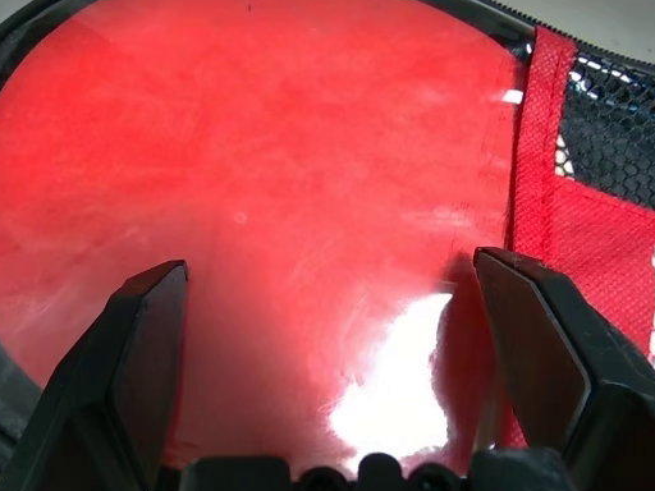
**Question:** how far away is the spot at pixel (410, 414) from the camera in this shot
Measure in cm.
**Answer:** 12.4 centimetres

**Question:** distance camera the spot at pixel (637, 251)
Measure in cm.
**Answer:** 14.8 centimetres

**Question:** What is the distance between the camera and the spot at pixel (264, 388) in cm?
**Answer:** 12.3 centimetres

**Question:** dist the spot at pixel (576, 186) to the spot at pixel (502, 180) in cm?
**Answer:** 2.3 centimetres

**Question:** Which one is deeper in the image, the spot at pixel (576, 186) or the spot at pixel (156, 399)?
**Answer:** The spot at pixel (576, 186)

**Question:** How far from the camera would you say the spot at pixel (502, 180) is in cm?
**Answer:** 15.4 centimetres

**Question:** In the actual world, the spot at pixel (410, 414) is how far from the spot at pixel (264, 388) in cm?
**Answer:** 3.6 centimetres

